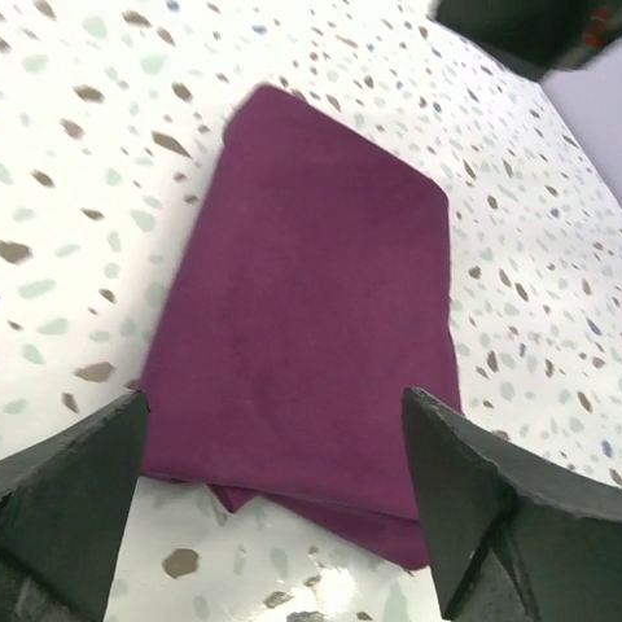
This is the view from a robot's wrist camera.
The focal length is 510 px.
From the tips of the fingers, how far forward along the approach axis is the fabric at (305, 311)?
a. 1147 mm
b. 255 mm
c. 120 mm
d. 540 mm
c
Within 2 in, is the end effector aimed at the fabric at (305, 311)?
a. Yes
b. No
b
